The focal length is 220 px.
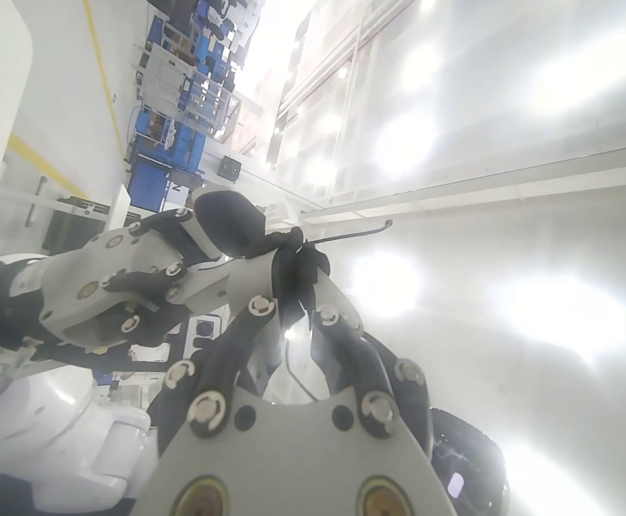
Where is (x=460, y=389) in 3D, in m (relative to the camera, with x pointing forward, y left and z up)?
(4.404, -2.724, -2.444)

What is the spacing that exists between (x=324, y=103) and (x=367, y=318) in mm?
8253

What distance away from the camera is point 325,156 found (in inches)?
342.04

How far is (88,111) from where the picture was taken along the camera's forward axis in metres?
2.472

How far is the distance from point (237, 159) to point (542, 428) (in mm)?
8695

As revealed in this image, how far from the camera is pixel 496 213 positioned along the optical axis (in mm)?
4576

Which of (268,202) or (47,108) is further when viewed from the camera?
(268,202)

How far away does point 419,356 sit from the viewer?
199.74 inches

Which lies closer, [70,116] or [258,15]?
[70,116]

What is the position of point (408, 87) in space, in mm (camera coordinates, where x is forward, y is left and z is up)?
(6580, -2669, 4827)

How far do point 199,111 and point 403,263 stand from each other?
5.992 metres

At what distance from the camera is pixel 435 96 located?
5.897 meters

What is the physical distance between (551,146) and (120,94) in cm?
713.4

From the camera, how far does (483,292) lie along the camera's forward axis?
4469 millimetres

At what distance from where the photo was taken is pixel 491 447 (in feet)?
1.703

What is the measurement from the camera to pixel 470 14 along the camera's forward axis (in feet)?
18.381

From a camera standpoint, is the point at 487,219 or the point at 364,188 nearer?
the point at 487,219
